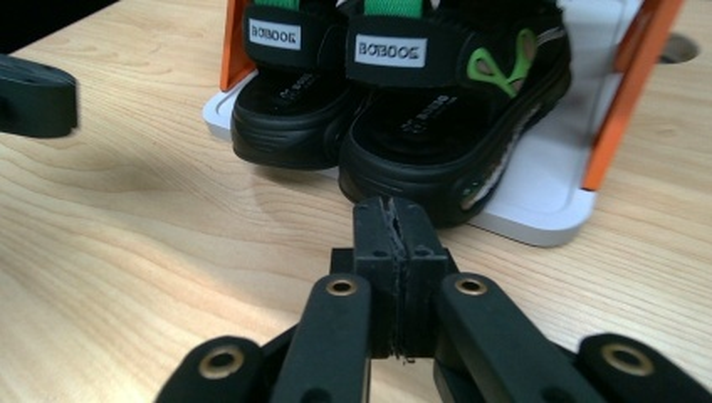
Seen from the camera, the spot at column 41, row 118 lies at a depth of 13.8 cm.
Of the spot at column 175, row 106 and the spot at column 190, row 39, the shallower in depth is the spot at column 175, row 106.
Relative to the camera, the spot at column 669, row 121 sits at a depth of 20.8 cm.
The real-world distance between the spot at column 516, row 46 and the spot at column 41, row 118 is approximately 18.9 cm.
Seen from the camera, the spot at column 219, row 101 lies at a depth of 25.5 cm.
